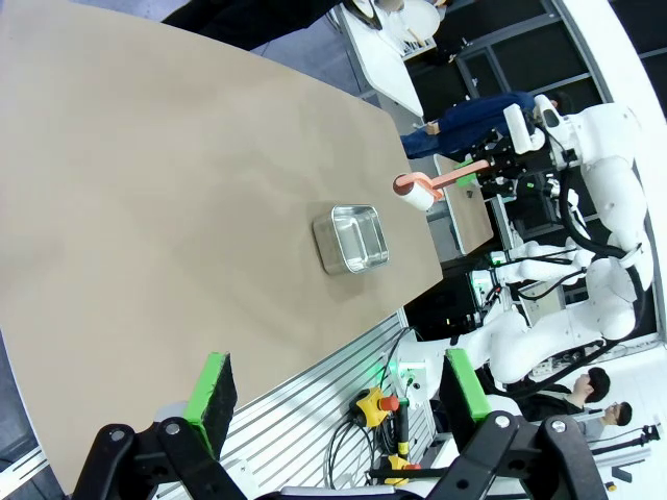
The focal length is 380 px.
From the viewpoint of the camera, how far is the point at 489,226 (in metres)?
2.76

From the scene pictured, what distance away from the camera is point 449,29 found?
170.86 inches

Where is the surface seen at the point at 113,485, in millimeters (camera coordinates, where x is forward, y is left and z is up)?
(75, 58, -61)

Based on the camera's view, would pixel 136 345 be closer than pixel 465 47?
Yes

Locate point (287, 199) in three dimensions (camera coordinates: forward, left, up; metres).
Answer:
(0.649, 0.078, 0.098)

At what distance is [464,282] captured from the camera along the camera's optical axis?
2001 millimetres

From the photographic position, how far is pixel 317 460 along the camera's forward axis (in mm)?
738

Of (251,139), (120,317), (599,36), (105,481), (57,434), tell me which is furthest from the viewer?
(599,36)

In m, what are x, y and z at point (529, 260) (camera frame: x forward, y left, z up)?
(1.942, -1.116, -0.027)

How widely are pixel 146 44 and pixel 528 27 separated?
16.120 feet

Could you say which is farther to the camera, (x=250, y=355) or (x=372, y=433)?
(x=372, y=433)

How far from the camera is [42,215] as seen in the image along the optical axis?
306 millimetres

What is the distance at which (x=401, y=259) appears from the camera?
0.98 m

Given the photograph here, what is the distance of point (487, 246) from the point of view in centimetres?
287.3

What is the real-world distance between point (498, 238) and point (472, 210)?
6.477ft

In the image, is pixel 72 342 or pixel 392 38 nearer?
pixel 72 342

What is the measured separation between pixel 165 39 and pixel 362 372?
876 millimetres

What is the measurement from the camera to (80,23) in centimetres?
36.4

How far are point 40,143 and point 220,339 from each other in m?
0.33

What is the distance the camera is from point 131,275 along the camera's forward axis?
1.256 feet

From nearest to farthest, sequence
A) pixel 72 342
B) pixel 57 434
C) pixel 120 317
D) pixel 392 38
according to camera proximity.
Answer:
pixel 57 434 → pixel 72 342 → pixel 120 317 → pixel 392 38

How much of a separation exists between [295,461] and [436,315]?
1602 millimetres

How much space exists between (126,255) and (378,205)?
67.9 cm
